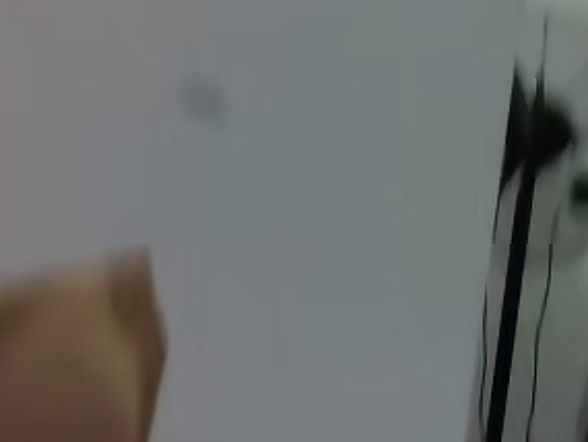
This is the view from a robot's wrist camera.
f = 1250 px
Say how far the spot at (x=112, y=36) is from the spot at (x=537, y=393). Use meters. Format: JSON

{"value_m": 1.876}

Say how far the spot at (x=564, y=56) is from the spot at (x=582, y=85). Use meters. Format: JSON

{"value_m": 0.063}

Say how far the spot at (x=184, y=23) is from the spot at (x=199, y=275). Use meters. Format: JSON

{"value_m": 0.171}

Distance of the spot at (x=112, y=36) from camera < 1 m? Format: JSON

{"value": true}

